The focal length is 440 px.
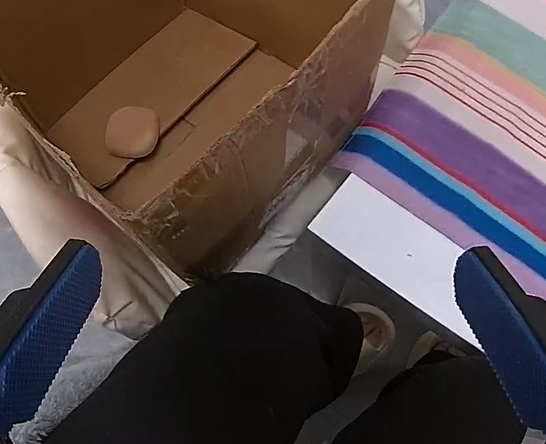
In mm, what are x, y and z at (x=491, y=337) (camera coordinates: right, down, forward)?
(51, 30, 93)

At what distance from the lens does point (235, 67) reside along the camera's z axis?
0.50 metres

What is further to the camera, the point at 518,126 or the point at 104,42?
the point at 104,42

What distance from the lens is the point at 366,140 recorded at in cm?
42.6

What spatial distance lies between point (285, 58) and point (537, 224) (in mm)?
342

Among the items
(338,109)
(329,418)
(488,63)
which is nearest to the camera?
(338,109)

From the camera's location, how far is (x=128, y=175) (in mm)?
460

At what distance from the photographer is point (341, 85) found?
1.053 feet

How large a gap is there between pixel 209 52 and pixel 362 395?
2.118 ft

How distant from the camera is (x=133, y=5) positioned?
46.7 cm

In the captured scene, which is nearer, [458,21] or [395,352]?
[458,21]

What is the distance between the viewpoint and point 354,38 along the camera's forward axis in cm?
27.9

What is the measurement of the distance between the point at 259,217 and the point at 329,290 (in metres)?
0.50

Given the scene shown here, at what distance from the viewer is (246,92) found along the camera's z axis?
19.32 inches

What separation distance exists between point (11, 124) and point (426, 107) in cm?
43.7

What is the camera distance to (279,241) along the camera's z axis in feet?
1.52

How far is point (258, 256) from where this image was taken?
0.45 meters

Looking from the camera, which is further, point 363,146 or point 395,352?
point 395,352

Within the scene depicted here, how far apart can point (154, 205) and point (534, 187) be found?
1.206 feet

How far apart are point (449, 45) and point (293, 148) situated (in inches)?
10.70

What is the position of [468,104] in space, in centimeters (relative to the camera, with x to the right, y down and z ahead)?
(21.2, -11.9, 42.5)

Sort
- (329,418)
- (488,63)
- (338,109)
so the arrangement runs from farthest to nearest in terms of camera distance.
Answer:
1. (329,418)
2. (488,63)
3. (338,109)

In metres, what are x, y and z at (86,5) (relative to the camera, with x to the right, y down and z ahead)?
(-0.211, -0.230, 0.410)
